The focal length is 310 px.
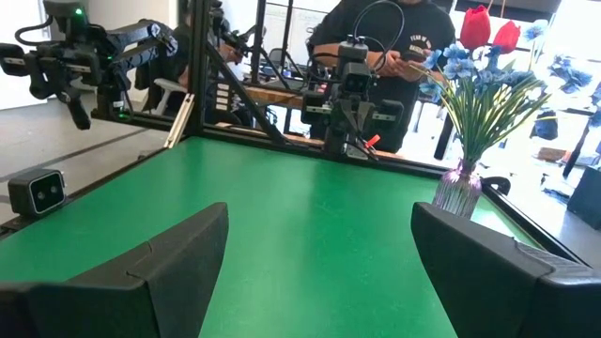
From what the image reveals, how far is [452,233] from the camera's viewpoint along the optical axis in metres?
0.08

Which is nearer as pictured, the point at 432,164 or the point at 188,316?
the point at 188,316

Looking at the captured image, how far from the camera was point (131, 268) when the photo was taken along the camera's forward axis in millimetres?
61

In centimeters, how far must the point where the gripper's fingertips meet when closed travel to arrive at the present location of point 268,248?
28.1

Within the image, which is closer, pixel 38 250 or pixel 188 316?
pixel 188 316

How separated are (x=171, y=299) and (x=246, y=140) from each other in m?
0.73

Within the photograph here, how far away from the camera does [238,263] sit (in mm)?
340

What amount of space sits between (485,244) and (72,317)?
0.08 metres

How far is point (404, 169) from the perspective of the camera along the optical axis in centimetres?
75.8

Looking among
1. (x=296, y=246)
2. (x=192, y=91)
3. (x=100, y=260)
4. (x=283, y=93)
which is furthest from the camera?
(x=283, y=93)

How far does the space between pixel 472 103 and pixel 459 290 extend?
0.42 m

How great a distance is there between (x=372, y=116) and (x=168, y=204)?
393 mm

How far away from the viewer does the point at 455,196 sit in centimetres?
46.6

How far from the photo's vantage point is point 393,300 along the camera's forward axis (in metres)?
0.32

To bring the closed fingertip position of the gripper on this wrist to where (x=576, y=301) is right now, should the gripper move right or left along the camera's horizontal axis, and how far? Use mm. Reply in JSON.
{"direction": "right", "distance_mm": 38}

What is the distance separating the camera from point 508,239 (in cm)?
7.6

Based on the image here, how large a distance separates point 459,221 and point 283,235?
332 mm

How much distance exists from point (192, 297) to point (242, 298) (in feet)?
0.79

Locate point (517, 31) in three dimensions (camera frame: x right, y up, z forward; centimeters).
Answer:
(32.0, 19.7, 44.1)

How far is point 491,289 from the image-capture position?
0.07 m

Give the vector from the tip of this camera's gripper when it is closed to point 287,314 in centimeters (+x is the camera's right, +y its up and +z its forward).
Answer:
(-2.2, -12.1, 17.5)

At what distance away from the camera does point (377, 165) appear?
755 millimetres

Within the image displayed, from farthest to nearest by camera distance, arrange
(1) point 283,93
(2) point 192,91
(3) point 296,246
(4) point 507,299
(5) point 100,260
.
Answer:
(1) point 283,93 → (2) point 192,91 → (3) point 296,246 → (5) point 100,260 → (4) point 507,299

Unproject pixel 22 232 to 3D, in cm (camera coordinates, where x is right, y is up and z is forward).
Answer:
(-31.4, -7.5, 34.1)

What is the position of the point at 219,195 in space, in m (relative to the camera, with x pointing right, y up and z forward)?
(-0.128, -0.048, 0.488)

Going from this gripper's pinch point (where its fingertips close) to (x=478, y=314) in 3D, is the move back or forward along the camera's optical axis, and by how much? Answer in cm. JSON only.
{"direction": "back", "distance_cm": 3.3}

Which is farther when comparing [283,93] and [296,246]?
[283,93]
